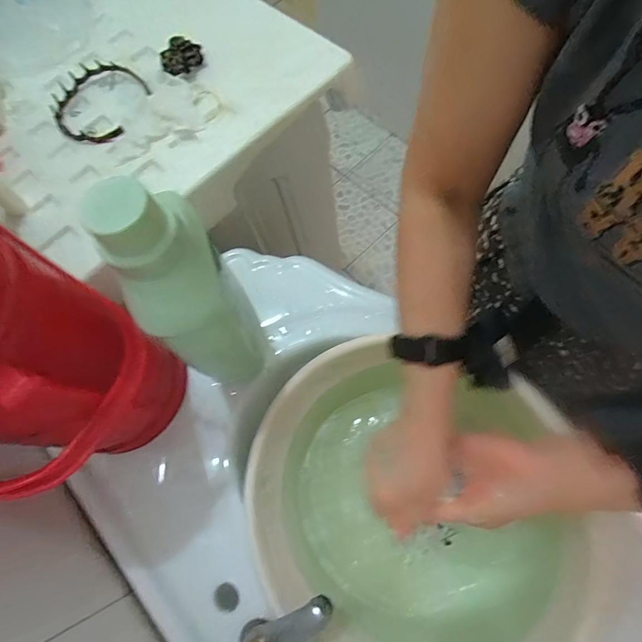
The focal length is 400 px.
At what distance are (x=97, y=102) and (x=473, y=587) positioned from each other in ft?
2.852

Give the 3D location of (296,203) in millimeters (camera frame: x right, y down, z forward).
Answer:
(-45, -216, 722)

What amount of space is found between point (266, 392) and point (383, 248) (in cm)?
104.4

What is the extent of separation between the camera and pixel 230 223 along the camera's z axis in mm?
675

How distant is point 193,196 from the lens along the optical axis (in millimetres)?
559

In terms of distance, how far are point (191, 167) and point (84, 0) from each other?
1.538 ft

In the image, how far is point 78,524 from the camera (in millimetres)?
453

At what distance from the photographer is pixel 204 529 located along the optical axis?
1.511 feet

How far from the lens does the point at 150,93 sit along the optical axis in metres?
0.619

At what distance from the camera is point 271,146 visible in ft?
1.952

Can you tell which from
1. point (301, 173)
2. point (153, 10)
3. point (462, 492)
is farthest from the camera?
point (153, 10)

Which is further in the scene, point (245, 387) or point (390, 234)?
point (390, 234)

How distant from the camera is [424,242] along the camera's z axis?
324 millimetres

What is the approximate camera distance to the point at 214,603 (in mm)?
426

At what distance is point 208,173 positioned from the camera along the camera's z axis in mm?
554

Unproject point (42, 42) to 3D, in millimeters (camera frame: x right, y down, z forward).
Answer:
(-480, -479, 670)

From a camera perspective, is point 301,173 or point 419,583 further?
point 301,173

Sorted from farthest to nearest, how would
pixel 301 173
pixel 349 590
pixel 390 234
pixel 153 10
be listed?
pixel 390 234 > pixel 153 10 > pixel 301 173 > pixel 349 590

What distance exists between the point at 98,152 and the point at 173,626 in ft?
2.061

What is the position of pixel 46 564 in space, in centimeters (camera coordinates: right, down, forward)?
(-28.9, 25.6, 41.8)

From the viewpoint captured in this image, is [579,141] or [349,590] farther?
[349,590]

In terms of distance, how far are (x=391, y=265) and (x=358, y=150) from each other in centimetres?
57.3

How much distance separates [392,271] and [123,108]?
0.998 meters
